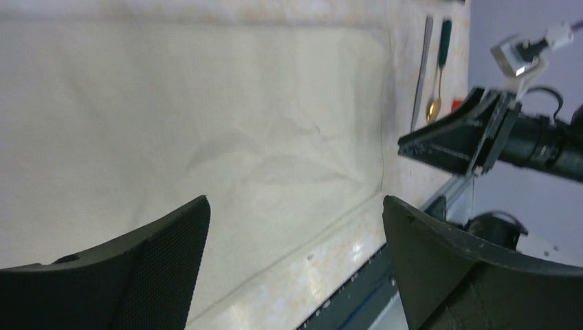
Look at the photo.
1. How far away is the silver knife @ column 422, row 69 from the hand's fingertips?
Approximately 0.438 m
